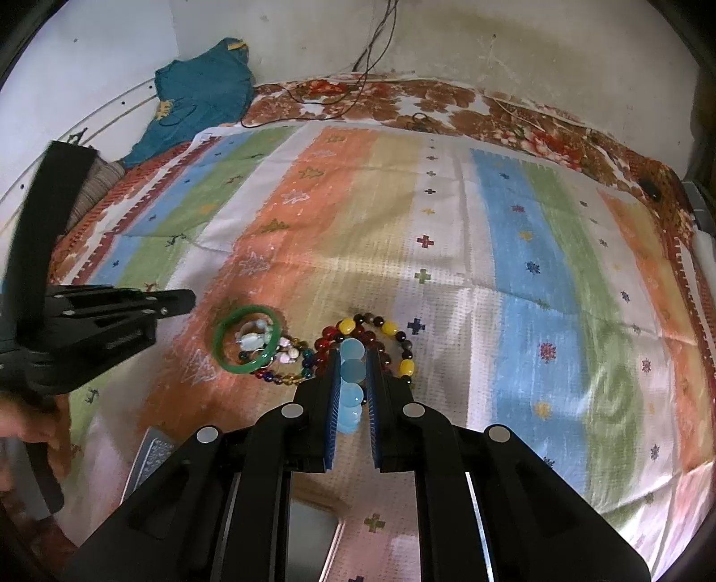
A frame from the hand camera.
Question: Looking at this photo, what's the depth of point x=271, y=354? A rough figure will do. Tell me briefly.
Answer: 9 inches or so.

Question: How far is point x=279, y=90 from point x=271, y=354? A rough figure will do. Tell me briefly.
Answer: The distance is about 34 inches.

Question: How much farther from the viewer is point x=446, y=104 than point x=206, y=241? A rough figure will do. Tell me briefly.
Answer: It's 10 inches farther away.

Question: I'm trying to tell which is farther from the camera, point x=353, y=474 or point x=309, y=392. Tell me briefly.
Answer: point x=353, y=474

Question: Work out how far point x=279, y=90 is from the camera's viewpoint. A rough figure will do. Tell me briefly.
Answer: That's 28 inches.

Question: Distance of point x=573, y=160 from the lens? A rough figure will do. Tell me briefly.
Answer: Estimated at 19 inches.

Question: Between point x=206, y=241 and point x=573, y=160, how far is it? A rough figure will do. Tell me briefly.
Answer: I get 32 inches.

